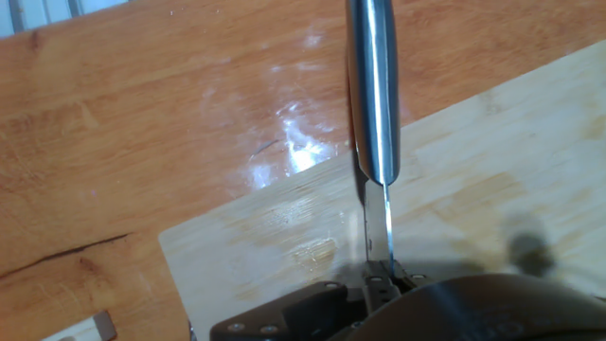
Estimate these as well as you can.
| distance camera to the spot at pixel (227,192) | 0.307 meters |
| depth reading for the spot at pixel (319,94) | 0.310 meters |
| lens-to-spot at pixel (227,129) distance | 0.311 meters |
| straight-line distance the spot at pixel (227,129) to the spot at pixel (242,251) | 0.089 meters |
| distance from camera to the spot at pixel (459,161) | 0.286 meters |
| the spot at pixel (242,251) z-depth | 0.287 meters |
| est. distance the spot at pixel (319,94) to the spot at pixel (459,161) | 0.108 meters |
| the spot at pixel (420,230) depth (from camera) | 0.284 meters |
